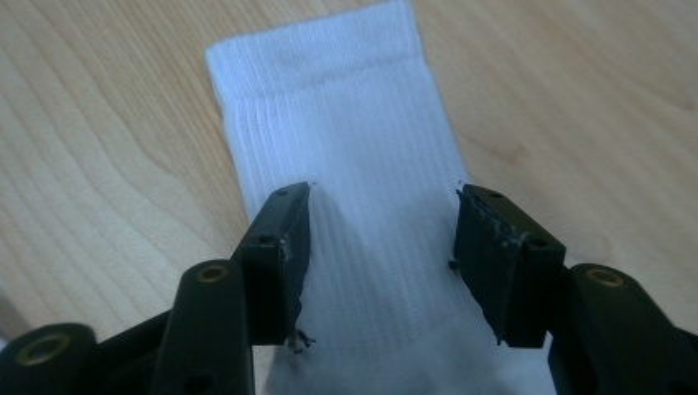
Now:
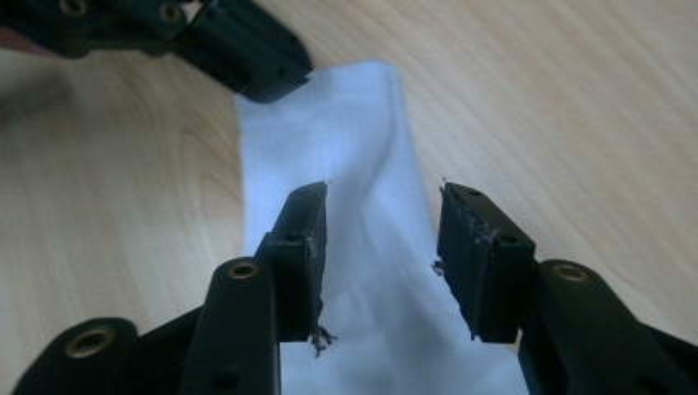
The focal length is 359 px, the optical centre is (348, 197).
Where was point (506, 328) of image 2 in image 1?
on the gripper
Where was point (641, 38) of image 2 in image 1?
out of view
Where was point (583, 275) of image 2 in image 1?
on the gripper
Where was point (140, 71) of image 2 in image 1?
out of view
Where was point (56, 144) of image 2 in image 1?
out of view
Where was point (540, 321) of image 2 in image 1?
on the gripper
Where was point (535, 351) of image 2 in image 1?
on the gripper
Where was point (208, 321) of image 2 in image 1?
on the gripper
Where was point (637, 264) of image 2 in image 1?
[178, 143]
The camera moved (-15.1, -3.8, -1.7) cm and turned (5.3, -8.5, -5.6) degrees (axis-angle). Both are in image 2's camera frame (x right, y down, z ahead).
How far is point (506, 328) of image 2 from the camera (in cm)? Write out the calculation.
In image 1: it moves with the camera, so can't triangulate
Depth by eye ~ 7.7 cm
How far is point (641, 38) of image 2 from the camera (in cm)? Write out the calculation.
In image 1: out of view, so can't triangulate
Depth by eye ~ 17.3 cm
